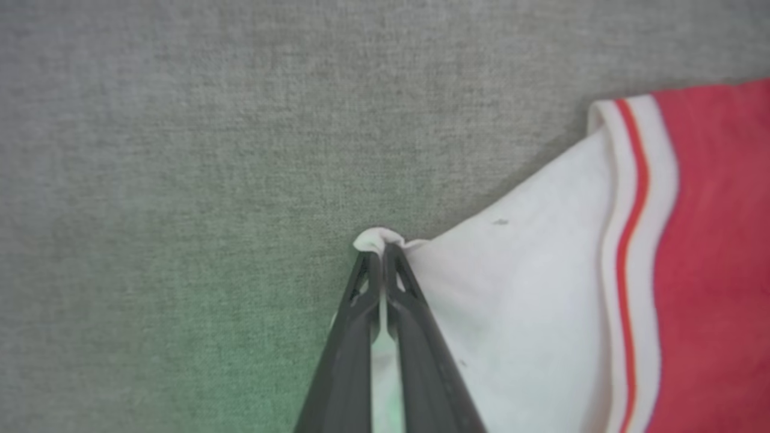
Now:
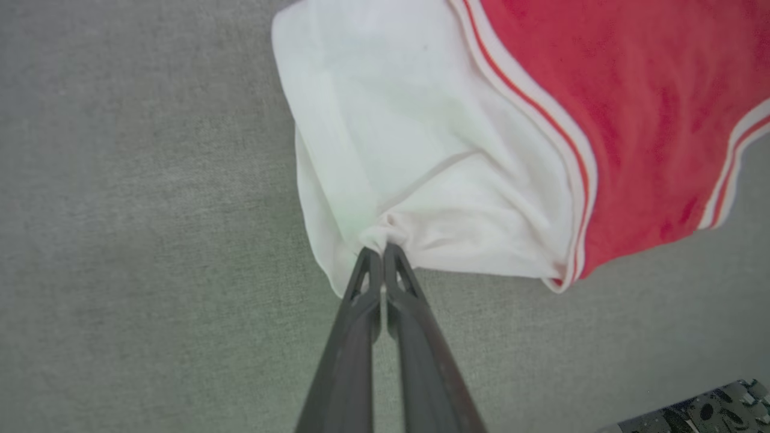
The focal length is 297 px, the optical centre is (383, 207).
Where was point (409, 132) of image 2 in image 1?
out of view
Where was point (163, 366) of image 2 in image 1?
out of view
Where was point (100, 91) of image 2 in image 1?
[121, 399]
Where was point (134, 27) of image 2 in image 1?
[160, 336]
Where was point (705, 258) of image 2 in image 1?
out of view
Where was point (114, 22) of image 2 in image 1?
[133, 323]
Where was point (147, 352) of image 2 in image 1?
out of view
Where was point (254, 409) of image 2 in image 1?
out of view
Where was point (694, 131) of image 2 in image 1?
out of view
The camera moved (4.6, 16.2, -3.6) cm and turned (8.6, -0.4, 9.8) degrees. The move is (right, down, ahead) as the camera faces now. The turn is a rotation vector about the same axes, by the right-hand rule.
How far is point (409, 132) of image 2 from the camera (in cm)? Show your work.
Same point in image 1: out of view, so can't triangulate
Depth by eye ≈ 13.5 cm
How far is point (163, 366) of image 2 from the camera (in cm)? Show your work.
Same point in image 1: out of view, so can't triangulate
Depth by eye ≈ 14.1 cm
